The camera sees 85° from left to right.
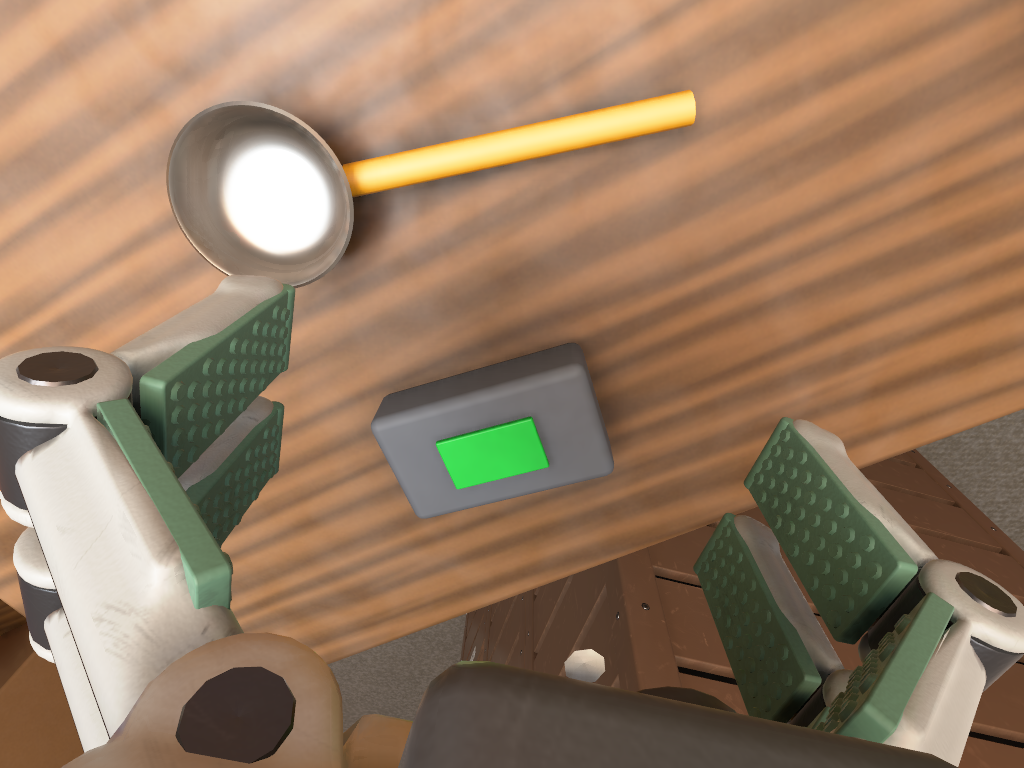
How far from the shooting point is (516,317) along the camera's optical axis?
251 mm

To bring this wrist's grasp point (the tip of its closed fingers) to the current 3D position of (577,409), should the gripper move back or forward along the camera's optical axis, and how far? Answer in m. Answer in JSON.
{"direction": "forward", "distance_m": 0.102}

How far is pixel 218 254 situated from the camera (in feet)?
0.703

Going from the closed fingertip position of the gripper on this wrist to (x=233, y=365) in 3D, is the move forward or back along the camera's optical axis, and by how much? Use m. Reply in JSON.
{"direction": "back", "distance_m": 0.038}

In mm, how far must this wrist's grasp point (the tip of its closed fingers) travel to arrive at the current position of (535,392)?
100

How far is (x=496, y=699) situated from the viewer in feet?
0.085

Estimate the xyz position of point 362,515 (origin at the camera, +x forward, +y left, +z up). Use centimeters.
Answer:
(30.9, 8.3, -7.3)

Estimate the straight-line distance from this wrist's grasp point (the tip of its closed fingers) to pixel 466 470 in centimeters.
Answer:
12.0

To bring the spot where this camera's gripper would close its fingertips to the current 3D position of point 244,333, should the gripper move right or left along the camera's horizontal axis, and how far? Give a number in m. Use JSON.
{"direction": "left", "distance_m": 0.050}

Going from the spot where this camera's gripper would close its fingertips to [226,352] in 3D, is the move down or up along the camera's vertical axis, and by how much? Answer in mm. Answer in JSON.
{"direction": "up", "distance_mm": 20}

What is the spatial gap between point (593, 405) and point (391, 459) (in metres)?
0.095

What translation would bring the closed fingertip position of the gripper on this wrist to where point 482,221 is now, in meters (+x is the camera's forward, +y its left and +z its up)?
(0.096, 0.014, 0.082)

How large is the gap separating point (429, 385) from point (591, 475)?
0.086m

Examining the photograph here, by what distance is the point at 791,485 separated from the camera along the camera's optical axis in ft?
0.393

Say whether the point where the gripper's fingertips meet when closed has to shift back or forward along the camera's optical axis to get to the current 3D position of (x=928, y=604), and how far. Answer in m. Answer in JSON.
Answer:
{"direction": "back", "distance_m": 0.054}

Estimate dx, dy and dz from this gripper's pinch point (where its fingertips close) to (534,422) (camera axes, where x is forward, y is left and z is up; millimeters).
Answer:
(106, -8, -2)

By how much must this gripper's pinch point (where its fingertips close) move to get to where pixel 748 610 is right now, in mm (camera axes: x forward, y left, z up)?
(-11, -51, -36)

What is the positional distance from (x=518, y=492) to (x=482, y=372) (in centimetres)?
5.9

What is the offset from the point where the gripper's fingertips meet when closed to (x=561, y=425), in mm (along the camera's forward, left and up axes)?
(106, -20, -4)

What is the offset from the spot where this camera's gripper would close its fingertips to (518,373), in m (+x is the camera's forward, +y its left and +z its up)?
(0.105, -0.001, 0.019)
